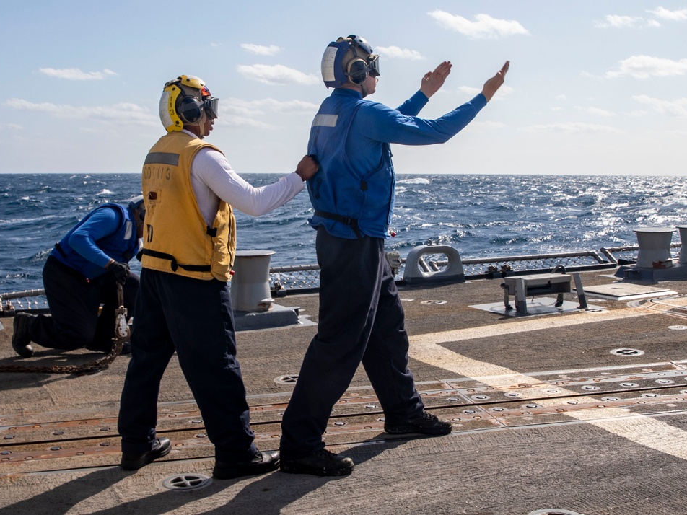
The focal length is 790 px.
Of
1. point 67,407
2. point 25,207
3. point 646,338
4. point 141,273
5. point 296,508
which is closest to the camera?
point 296,508

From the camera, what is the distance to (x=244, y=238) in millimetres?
42373

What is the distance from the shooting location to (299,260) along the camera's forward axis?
3119 cm

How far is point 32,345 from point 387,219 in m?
4.53

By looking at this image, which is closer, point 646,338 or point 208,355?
point 208,355

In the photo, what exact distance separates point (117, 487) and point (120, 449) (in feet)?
1.88

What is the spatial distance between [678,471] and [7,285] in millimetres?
26750

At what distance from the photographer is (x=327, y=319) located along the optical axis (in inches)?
155

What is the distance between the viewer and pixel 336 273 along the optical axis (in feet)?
13.0

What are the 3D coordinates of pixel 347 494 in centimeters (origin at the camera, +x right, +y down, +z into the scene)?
(2, 107, 357)

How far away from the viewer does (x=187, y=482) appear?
372 cm

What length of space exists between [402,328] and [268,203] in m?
1.17

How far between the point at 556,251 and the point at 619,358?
1342 inches

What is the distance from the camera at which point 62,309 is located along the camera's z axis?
6665 mm

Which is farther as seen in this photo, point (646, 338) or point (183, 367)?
point (646, 338)

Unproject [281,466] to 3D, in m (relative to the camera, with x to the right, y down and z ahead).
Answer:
(-0.30, 1.03, 3.90)

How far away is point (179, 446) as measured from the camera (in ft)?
14.0

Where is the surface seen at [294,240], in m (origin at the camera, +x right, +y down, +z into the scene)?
(-2.54, -0.87, 40.70)

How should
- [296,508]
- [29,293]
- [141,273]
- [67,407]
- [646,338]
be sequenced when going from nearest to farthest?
[296,508] → [141,273] → [67,407] → [646,338] → [29,293]

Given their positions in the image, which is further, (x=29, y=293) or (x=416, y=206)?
(x=416, y=206)

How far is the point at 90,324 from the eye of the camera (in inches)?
266

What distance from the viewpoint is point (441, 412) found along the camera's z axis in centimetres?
480

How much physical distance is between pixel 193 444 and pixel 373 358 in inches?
42.6
